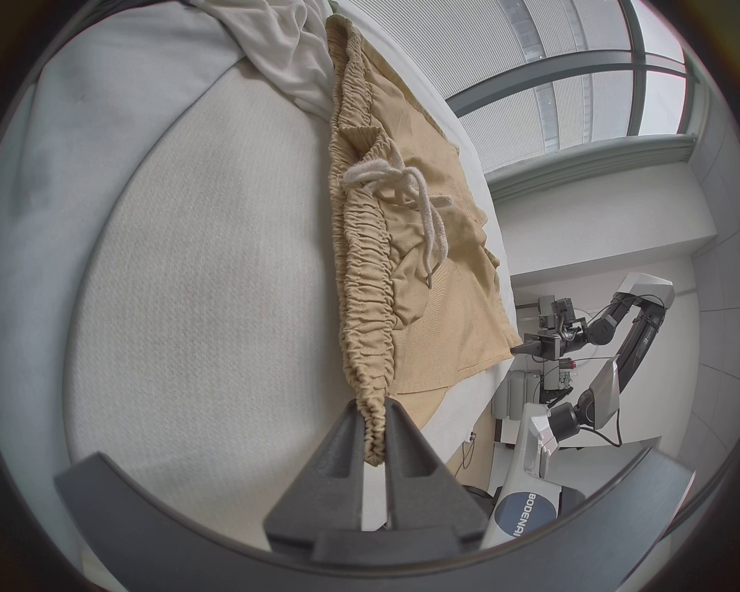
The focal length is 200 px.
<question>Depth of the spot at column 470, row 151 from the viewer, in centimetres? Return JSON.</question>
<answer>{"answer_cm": 74.9}</answer>
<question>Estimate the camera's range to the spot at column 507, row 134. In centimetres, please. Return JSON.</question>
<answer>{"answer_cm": 103.0}</answer>
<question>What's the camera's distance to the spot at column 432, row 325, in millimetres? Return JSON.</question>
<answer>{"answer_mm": 171}</answer>
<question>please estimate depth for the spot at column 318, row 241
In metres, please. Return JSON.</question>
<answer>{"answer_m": 0.108}</answer>
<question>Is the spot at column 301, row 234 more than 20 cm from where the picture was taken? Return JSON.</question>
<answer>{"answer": false}</answer>
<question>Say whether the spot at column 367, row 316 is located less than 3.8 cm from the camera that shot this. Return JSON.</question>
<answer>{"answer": false}</answer>
